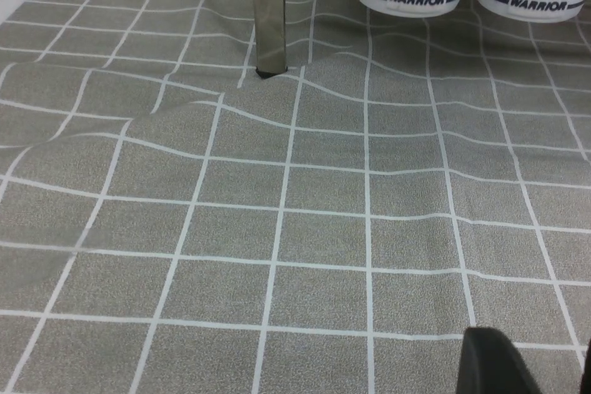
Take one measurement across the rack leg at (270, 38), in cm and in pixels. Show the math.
True size ≈ 2.1 cm
Endpoints: (255, 39), (285, 38)
Size in pixels = √((285 - 255)² + (39 - 38)²) = 30 px
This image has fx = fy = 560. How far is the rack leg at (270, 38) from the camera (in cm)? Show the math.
Distance from the camera = focal length × true size / size in pixels = 560 × 2.1 / 30 = 39.2 cm
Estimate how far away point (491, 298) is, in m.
0.27
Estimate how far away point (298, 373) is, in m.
0.24
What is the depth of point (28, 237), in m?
0.28
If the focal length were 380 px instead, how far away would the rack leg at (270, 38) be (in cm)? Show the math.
Distance from the camera = focal length × true size / size in pixels = 380 × 2.1 / 30 = 26.6 cm
